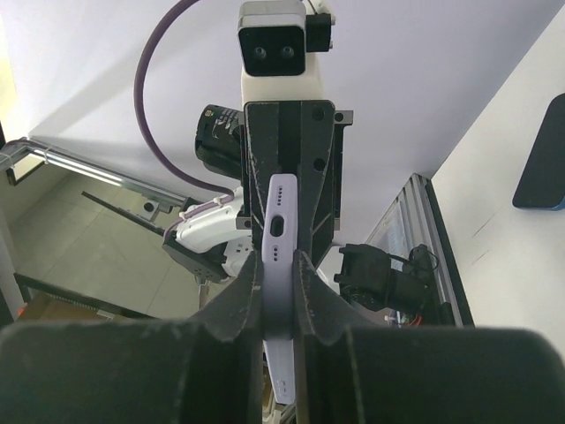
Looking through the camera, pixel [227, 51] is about 0.635 meters away.
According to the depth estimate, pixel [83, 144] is 0.851 meters from the camera.
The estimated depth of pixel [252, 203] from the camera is 0.229 meters.
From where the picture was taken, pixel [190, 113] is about 0.742 meters away.
